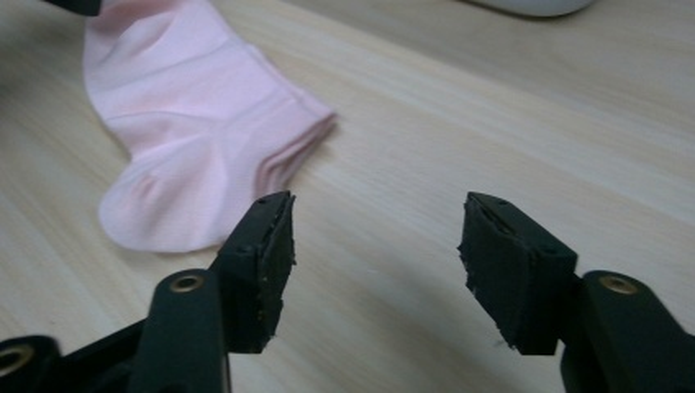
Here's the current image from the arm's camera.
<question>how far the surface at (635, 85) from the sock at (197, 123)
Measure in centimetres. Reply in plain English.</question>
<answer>Roughly 20.0 cm in a straight line.</answer>
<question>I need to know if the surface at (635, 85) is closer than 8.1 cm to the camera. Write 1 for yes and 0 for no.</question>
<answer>0</answer>
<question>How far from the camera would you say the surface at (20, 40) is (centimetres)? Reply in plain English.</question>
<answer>The depth is 24.4 cm.</answer>
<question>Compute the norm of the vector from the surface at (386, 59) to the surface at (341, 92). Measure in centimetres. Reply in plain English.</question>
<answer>Roughly 2.9 cm in a straight line.</answer>
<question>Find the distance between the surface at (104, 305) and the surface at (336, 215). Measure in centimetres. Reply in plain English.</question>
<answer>Roughly 10.3 cm in a straight line.</answer>
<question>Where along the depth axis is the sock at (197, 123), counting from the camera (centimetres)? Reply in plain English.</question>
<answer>About 17.6 cm.</answer>
